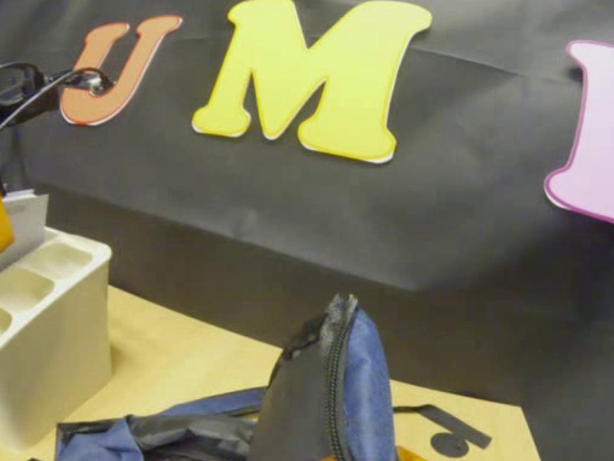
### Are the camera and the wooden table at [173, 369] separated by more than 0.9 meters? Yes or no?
no

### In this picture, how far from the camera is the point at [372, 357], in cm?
14.1 centimeters

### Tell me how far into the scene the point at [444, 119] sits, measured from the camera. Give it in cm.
48.0 centimeters

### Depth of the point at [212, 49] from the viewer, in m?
0.618 meters

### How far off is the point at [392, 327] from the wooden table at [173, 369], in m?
0.332 meters

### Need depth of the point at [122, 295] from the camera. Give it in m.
0.708 meters

